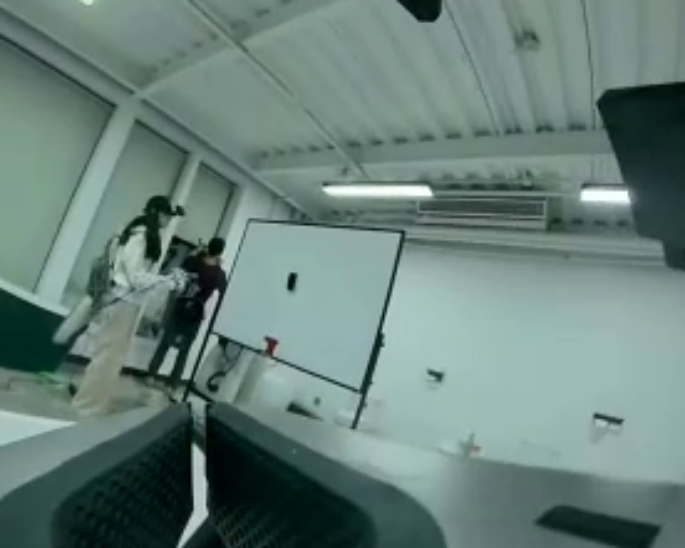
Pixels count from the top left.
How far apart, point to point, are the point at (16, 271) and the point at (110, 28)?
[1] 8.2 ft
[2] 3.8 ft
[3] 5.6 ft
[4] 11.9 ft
[1]

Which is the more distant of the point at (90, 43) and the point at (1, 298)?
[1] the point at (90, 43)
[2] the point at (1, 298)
[1]

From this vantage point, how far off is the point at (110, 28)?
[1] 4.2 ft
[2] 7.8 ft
[2]

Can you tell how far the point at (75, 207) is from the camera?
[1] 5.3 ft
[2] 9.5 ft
[2]

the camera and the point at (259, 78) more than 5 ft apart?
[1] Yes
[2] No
[1]

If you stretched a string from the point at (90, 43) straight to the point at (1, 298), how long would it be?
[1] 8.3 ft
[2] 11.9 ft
[1]

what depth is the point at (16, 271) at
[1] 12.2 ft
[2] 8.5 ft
[2]

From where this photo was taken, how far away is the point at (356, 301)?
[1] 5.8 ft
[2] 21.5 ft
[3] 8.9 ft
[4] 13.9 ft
[3]

